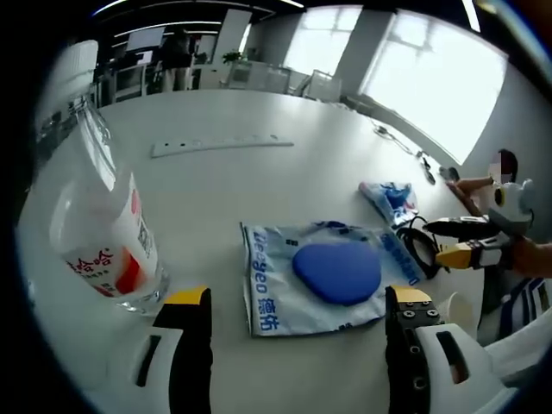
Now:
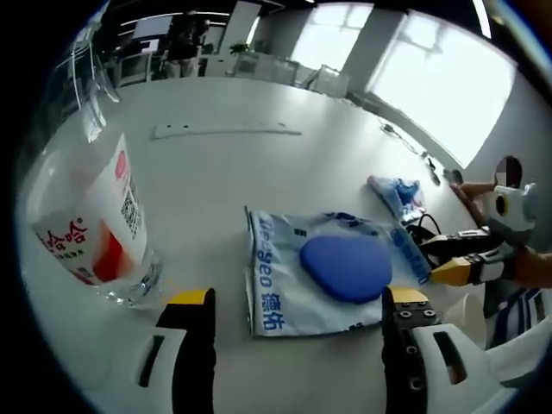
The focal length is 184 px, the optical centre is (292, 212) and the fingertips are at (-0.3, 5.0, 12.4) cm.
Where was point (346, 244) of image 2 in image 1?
[336, 251]
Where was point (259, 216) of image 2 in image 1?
[253, 230]
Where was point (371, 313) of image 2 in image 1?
[360, 314]
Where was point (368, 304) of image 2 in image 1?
[357, 306]
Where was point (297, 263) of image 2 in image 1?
[290, 270]
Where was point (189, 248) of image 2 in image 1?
[191, 260]
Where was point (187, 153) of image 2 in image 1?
[186, 171]
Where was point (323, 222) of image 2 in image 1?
[314, 232]
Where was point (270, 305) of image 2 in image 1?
[265, 308]
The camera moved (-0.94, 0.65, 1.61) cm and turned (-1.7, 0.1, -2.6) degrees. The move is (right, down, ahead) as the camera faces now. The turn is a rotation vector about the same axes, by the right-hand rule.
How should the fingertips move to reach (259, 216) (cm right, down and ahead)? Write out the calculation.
Match in image 1: (253, 230)
Lens distortion: small
Corrected for the turn = (253, 230) rotated by (1.7, -0.1, 2.6) degrees = (252, 223)
Parallax in x = 252 - 259 = -7 px, too small to triangulate
Estimated depth ~ 15.2 cm
Right of the camera = (x - centre x) * depth / focal length = (259 - 292) * 15.2 / 184 = -2.7 cm
Down from the camera = (y - centre y) * depth / focal length = (216 - 212) * 15.2 / 184 = 0.3 cm
From the fingertips = (right, down, depth) - fingertips = (-2.7, 0.3, 15.2) - (-0.3, 5.0, 12.4) = (-2.4, -4.7, 2.8) cm
Between the fingers? no
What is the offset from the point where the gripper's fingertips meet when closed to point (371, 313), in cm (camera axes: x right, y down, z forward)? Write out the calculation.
Match in image 1: (360, 314)
Lens distortion: too large to triangulate
Estimated depth ~ 13.3 cm
Right of the camera ~ 6.9 cm
Down from the camera ~ 8.9 cm
From the fingertips = (right, down, depth) - fingertips = (6.9, 8.9, 13.3) - (-0.3, 5.0, 12.4) = (7.2, 3.9, 0.9) cm
Between the fingers? no
